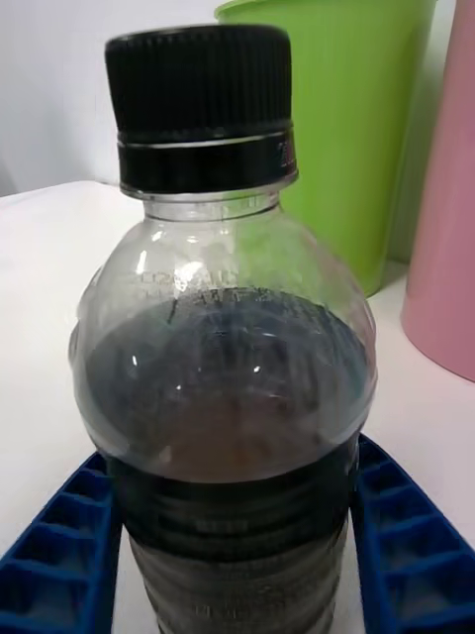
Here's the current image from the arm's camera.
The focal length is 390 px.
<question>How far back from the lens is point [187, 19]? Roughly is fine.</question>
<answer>That's 0.49 m.</answer>
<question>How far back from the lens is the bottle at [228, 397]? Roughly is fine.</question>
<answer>That's 0.08 m.</answer>
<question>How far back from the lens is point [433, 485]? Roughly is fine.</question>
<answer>That's 0.19 m.</answer>
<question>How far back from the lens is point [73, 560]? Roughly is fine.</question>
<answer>That's 0.09 m.</answer>
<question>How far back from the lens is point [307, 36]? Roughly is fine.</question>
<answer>That's 0.24 m.</answer>
